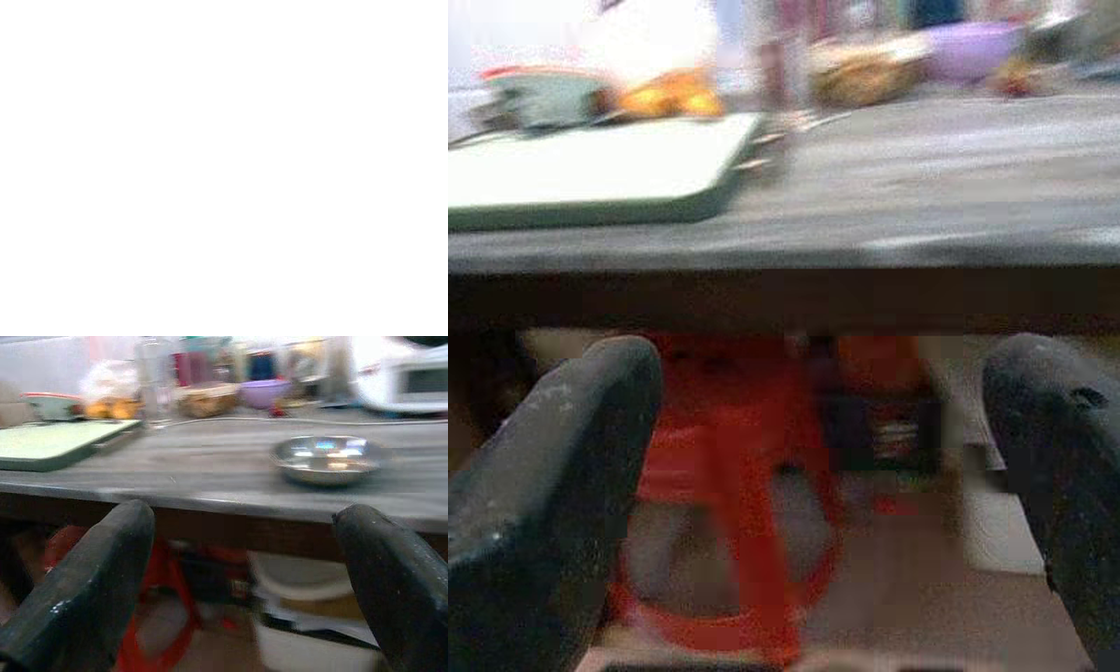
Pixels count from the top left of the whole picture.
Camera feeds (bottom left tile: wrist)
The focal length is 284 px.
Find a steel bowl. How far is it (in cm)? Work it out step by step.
Location: (328, 458)
Edges: (271, 461), (379, 461)
Size in the image = 379 - 271 = 108 px
Real size ≈ 12.0 cm
Depth = focal length * real size / size in the image = 284 * 12.0 / 108 = 31.6 cm
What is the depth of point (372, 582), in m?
0.078
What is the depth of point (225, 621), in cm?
97.7
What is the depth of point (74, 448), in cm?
45.7
